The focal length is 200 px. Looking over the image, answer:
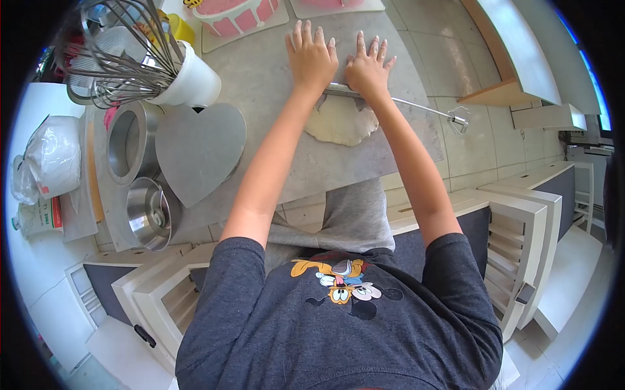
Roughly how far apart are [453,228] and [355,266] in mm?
169

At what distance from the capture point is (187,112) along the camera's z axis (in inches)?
10.41

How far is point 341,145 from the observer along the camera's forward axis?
347mm

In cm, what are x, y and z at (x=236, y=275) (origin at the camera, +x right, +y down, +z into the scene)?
(-8.2, 7.8, 19.1)

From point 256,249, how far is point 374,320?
0.16m

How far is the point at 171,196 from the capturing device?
30.7 centimetres

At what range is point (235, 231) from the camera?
22.4cm

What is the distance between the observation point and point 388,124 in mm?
269

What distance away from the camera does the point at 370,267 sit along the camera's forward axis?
0.30 m

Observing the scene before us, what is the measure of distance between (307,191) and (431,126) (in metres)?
0.28

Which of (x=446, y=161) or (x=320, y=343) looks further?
(x=446, y=161)

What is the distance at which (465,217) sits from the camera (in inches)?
21.17

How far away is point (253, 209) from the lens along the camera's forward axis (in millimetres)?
245

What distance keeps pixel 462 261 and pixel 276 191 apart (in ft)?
0.87

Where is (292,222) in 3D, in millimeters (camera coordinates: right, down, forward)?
(-88, 89, 860)

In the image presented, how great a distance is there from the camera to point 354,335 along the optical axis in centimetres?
15.9

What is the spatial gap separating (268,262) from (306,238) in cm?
11.5

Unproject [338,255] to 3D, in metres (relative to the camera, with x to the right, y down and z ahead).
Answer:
(0.048, 0.103, 0.374)

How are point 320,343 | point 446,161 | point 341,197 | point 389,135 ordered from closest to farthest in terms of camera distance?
point 320,343, point 389,135, point 341,197, point 446,161

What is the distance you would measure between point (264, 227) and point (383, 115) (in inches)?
9.27

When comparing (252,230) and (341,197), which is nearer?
(252,230)

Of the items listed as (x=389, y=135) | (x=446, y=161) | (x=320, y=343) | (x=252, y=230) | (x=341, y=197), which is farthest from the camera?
(x=446, y=161)

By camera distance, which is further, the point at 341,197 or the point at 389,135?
the point at 341,197
